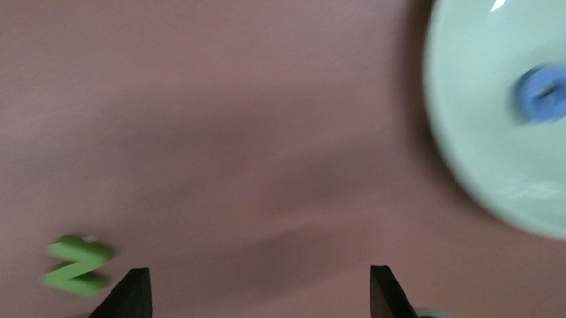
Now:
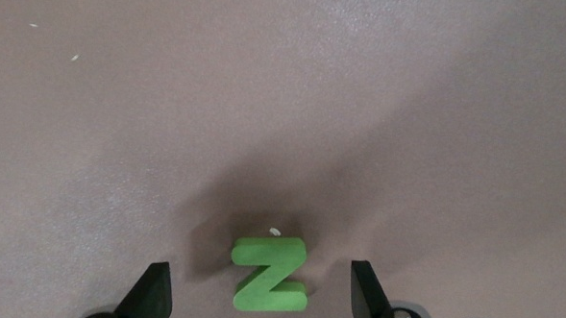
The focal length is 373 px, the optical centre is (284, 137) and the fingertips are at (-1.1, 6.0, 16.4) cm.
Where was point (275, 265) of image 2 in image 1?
[80, 262]
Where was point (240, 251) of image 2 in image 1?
[57, 247]
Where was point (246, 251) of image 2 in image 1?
[61, 248]
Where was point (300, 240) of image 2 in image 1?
[105, 250]
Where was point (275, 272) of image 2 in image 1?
[79, 267]
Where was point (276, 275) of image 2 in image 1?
[79, 269]
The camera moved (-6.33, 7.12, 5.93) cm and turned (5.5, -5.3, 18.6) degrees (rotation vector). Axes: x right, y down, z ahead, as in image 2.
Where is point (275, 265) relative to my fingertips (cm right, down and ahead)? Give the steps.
In image 1: (80, 262)
Lens distortion: small
Corrected for the turn = (80, 262) rotated by (-5.5, 5.3, -18.6) degrees = (170, 351)
Shift in x = 170 − 275 = -105 px
Pixels from centre = 170 − 284 = -114 px
Depth = (focal length × move right − pixels from centre × move ahead) / shift = (373 × (-6.33) − (-114) × 5.93) / (-105) = (-2361.09 − (-676.02)) / (-105) = -1685.07 / (-105) = 16.0 cm
Right of the camera = (x − centre x) × depth / focal length = (275 − 284) × 16.0 / 373 = -0.4 cm
Down from the camera = (y − centre y) × depth / focal length = (265 − 137) × 16.0 / 373 = 5.5 cm
From the fingertips = (right, down, depth) − fingertips = (-0.4, 5.5, 16.0) − (-1.1, 6.0, 16.4) = (0.7, -0.5, -0.4) cm
Is that point where the fingertips would close? yes
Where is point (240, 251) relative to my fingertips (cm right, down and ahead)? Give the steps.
In image 1: (57, 247)
Lens distortion: small
Corrected for the turn = (57, 247) rotated by (-5.5, 5.3, -18.6) degrees = (145, 342)
Shift in x = 145 − 240 = -95 px
Pixels from centre = 145 − 284 = -139 px
Depth = (focal length × move right − pixels from centre × move ahead) / shift = (373 × (-6.33) − (-139) × 5.93) / (-95) = (-2361.09 − (-824.27)) / (-95) = -1536.82 / (-95) = 16.2 cm
Right of the camera = (x − centre x) × depth / focal length = (240 − 284) × 16.2 / 373 = -1.9 cm
Down from the camera = (y − centre y) × depth / focal length = (251 − 137) × 16.2 / 373 = 5.0 cm
From the fingertips = (right, down, depth) − fingertips = (-1.9, 5.0, 16.2) − (-1.1, 6.0, 16.4) = (-0.8, -1.0, -0.2) cm
Is that point where the fingertips would close? maybe
